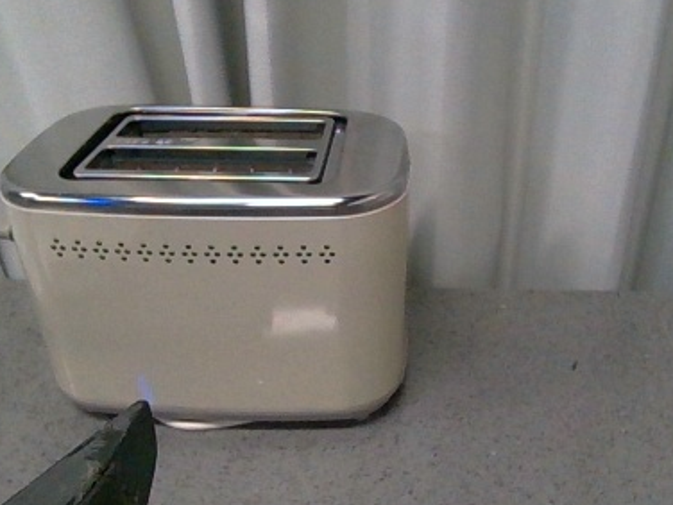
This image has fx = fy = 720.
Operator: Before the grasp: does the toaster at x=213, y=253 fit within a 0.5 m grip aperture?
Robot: yes
